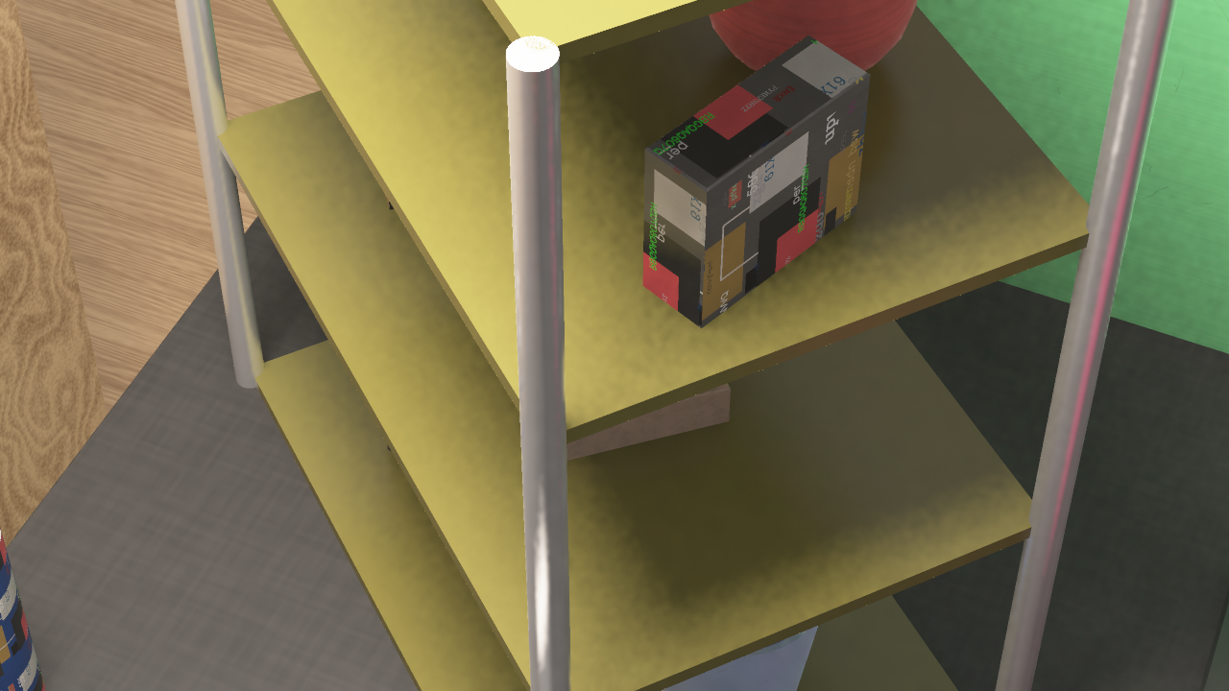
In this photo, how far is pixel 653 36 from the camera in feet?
3.438

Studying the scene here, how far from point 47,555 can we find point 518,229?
1.922 ft

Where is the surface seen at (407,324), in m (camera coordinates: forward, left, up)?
(1.185, 0.093, 0.009)

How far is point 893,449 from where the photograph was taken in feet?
3.730

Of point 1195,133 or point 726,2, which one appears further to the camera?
point 1195,133

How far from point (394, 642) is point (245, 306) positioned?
19.8 cm

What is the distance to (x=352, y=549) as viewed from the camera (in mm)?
1324

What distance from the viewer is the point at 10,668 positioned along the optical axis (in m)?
1.219

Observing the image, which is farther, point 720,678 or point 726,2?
point 720,678

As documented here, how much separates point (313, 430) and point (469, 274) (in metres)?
0.433

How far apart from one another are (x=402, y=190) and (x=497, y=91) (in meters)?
0.065

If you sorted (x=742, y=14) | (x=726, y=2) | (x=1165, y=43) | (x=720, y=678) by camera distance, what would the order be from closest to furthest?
(x=726, y=2) < (x=1165, y=43) < (x=742, y=14) < (x=720, y=678)

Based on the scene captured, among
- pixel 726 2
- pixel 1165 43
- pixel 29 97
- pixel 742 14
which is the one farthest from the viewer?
pixel 29 97

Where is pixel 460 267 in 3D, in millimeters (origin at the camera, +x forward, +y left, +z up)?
(964, 57, 29)

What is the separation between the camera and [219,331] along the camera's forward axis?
4.698 ft

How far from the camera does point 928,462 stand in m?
1.132

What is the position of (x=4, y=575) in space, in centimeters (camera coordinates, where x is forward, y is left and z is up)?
(118.5, 27.5, -10.4)

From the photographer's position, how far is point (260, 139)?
4.149ft

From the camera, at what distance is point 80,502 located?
135.3cm

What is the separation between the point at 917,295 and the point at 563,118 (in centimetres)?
16.0

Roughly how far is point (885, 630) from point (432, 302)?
0.937 ft

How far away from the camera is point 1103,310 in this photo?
39.45 inches
